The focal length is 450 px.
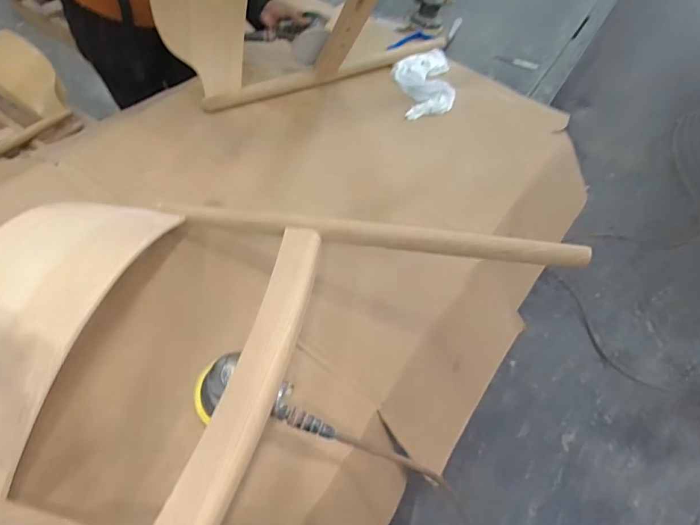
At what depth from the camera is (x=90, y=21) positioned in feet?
3.392

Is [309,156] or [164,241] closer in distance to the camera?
[164,241]

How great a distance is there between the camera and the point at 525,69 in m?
1.346

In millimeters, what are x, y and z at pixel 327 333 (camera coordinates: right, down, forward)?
(-38, 118, 749)

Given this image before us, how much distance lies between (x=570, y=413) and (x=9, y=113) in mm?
2184

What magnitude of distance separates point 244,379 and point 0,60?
5.421 feet

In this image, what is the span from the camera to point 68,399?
60.6 centimetres

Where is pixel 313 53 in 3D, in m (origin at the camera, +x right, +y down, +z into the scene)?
(-0.084, -0.479, 1.037)

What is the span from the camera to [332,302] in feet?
2.518

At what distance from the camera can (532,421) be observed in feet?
4.849

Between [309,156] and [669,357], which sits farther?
[669,357]

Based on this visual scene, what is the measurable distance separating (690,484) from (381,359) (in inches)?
52.13

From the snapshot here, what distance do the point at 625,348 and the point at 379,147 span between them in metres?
1.311

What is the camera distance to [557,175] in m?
1.095

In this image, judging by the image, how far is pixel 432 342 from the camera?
0.789 metres

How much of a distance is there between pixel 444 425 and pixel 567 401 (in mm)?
930

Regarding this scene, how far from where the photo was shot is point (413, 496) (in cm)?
128.3

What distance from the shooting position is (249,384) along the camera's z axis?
54.8cm

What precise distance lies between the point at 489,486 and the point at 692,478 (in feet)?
2.201

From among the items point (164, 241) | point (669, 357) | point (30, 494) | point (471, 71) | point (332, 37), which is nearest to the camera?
point (30, 494)

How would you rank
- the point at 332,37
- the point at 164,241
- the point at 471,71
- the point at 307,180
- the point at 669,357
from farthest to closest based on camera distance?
1. the point at 669,357
2. the point at 471,71
3. the point at 332,37
4. the point at 307,180
5. the point at 164,241

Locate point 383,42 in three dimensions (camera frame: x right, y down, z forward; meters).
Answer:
(0.092, -0.609, 1.257)

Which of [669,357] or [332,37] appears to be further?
[669,357]
